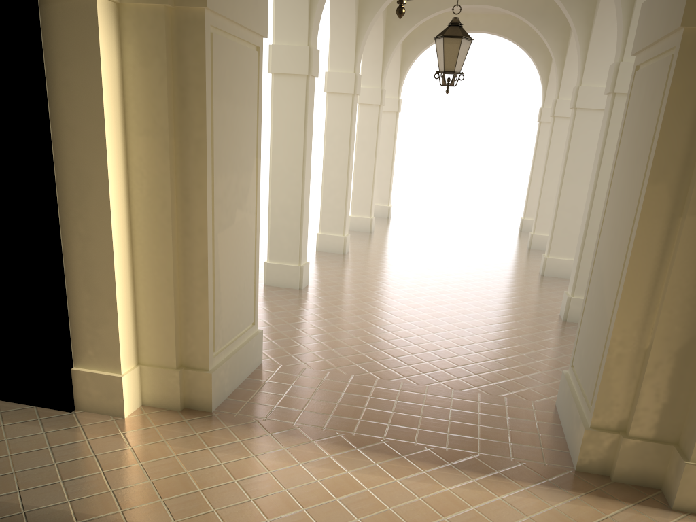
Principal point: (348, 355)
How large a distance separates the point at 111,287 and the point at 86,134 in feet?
4.24

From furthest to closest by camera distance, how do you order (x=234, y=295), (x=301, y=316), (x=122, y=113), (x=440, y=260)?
(x=440, y=260) → (x=301, y=316) → (x=234, y=295) → (x=122, y=113)

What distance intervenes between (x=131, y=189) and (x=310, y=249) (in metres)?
9.46

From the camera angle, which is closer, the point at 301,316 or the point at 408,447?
the point at 408,447

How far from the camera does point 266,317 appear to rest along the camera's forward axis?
29.9 feet

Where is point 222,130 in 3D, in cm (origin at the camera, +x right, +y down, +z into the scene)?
(-114, -205, 543)

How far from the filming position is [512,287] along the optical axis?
40.2 ft

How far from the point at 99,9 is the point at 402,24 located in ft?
44.2

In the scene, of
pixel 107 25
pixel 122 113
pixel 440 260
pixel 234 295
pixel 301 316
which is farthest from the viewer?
pixel 440 260

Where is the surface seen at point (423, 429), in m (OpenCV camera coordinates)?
(0.76, 0.73, 5.95)

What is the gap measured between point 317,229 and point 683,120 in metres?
14.0

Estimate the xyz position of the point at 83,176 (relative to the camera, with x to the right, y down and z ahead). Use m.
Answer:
(-2.24, -1.52, 5.05)

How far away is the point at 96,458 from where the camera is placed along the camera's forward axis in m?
5.02

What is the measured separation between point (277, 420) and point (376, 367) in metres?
1.95

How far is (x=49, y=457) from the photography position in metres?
4.98

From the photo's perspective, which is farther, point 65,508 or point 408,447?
point 408,447

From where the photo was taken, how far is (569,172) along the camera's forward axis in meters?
12.9

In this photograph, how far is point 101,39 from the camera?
184 inches

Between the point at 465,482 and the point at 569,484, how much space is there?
36.4 inches

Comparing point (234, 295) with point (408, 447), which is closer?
point (408, 447)

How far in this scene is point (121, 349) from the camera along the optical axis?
18.2 ft

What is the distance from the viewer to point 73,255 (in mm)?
5315

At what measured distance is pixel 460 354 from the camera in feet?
26.7
